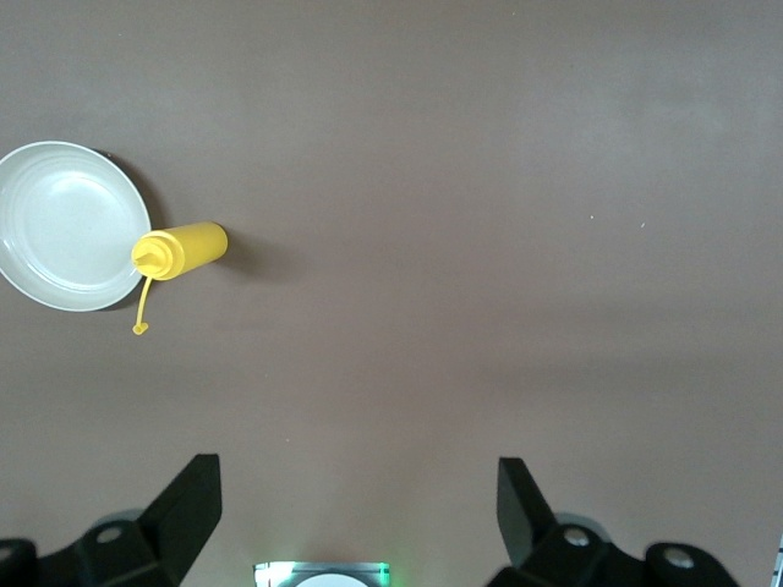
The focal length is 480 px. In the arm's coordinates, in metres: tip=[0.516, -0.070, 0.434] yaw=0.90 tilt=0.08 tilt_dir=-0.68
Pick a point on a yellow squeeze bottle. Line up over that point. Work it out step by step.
Yellow squeeze bottle: pixel (166, 253)
Going straight down, the gripper lands at: (382, 277)
Error right in the image ≈ -0.195 m
Error up in the image ≈ 0.047 m
Image right, in the arm's axes = (cos(yaw), sin(yaw)) = (cos(0.90), sin(0.90)) = (0.622, 0.783)
Image up, in the arm's axes = (-sin(yaw), cos(yaw)) = (-0.783, 0.622)
Move = error right × image right + error up × image up = -0.195 × (0.622, 0.783) + 0.047 × (-0.783, 0.622) = (-0.158, -0.123) m
New position = tip + move = (0.516, -0.070) + (-0.158, -0.123) = (0.358, -0.193) m
Length of the move = √((-0.158)² + (-0.123)²) = 0.200 m
Lined up already (within 0.02 m)? 0.200 ≥ 0.02, so no
